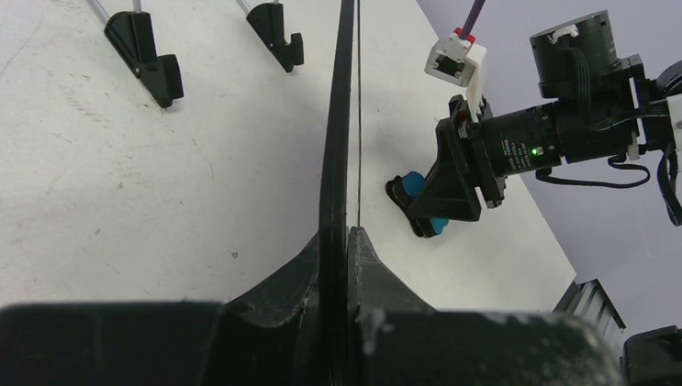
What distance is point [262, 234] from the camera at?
30.9 cm
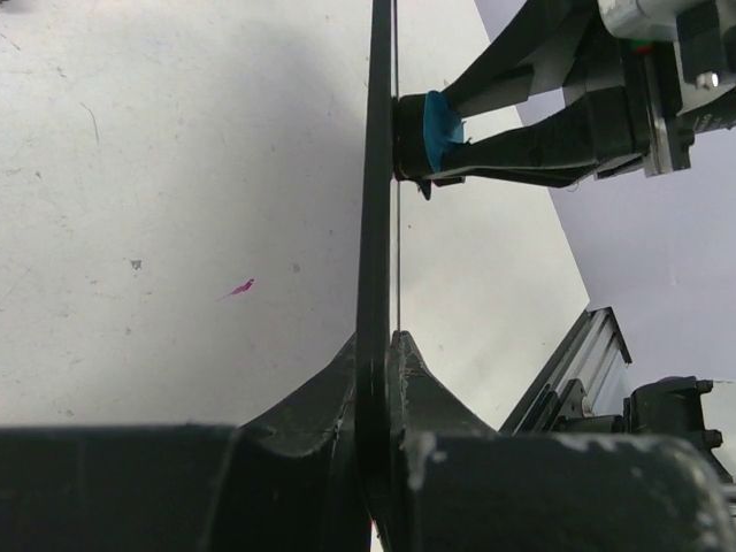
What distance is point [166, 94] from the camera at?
27.3 cm
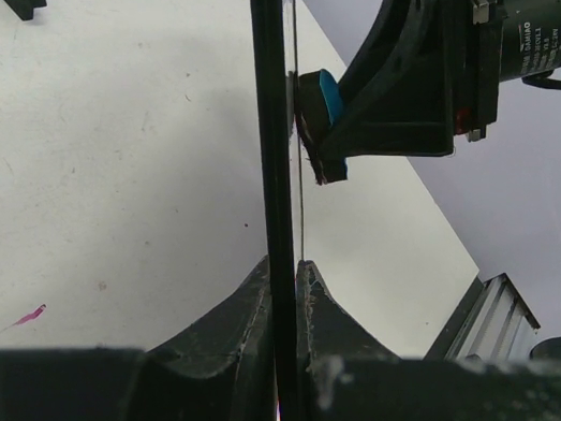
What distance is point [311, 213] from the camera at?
43.9 cm
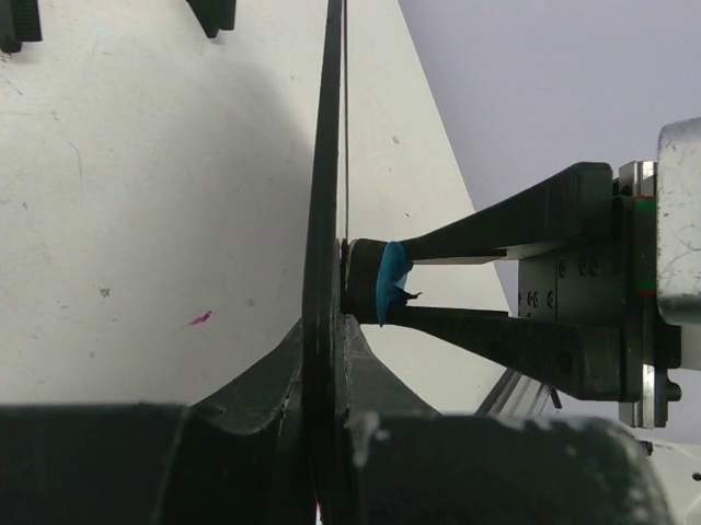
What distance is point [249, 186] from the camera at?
33.5 cm
